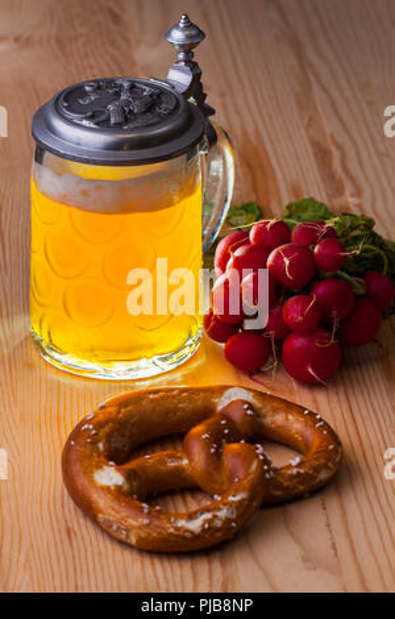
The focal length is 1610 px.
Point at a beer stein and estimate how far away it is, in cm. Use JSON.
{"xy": [125, 217], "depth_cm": 84.2}
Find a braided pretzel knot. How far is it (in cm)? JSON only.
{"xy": [194, 464], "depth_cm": 80.6}
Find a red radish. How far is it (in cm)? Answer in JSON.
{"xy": [311, 356], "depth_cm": 87.5}
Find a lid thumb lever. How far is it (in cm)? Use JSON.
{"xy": [188, 69], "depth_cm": 93.5}
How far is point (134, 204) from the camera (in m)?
0.842
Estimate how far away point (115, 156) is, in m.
0.821
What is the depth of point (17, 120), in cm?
114.9
